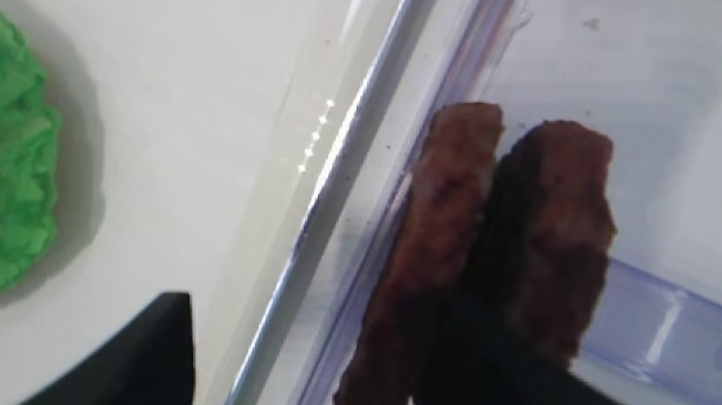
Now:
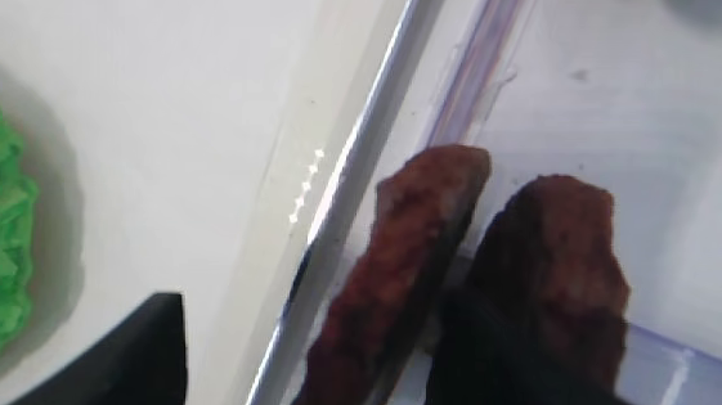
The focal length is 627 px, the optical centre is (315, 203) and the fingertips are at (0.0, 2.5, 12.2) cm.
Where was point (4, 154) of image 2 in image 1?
[29, 84]
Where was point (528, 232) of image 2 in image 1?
[528, 174]
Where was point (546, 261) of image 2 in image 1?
[540, 201]
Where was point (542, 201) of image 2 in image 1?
[544, 145]
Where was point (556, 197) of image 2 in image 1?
[557, 142]
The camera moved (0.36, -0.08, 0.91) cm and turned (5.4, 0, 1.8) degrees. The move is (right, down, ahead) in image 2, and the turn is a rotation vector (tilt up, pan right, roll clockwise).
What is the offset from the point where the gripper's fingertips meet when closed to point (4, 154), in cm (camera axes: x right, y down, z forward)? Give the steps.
In image 1: (29, 84)
Lens distortion: small
Corrected for the turn = (29, 84) rotated by (-5.4, 0, -1.8) degrees = (30, 153)
Disparity in x = 30 - 4 = 26 px
Pixels from centre = 30 - 315 = -285 px
Depth = (focal length * move right - pixels from centre * move ahead) / disparity = (627 * 0.36 - (-285) * 0.91) / 26 = (225.72 - (-259.35)) / 26 = 485.07 / 26 = 18.7 cm
Right of the camera = (x - centre x) * depth / focal length = (4 - 315) * 18.7 / 627 = -9.3 cm
Down from the camera = (y - centre y) * depth / focal length = (154 - 203) * 18.7 / 627 = -1.5 cm
Offset = (right, down, depth) - fingertips = (-9.3, -1.5, 18.7) - (0.0, 2.5, 12.2) = (-9.3, -4.0, 6.5) cm
Between the fingers? no
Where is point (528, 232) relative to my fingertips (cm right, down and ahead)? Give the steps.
In image 1: (528, 174)
Lens distortion: small
Corrected for the turn = (528, 174) rotated by (-5.4, 0, -1.8) degrees = (528, 226)
Disparity in y = 226 - 232 = -6 px, too small to triangulate
Depth ~ 13.1 cm
Right of the camera = (x - centre x) * depth / focal length = (528 - 315) * 13.1 / 627 = 4.5 cm
Down from the camera = (y - centre y) * depth / focal length = (232 - 203) * 13.1 / 627 = 0.6 cm
Offset = (right, down, depth) - fingertips = (4.5, 0.6, 13.1) - (0.0, 2.5, 12.2) = (4.5, -1.9, 0.9) cm
Between the fingers? maybe
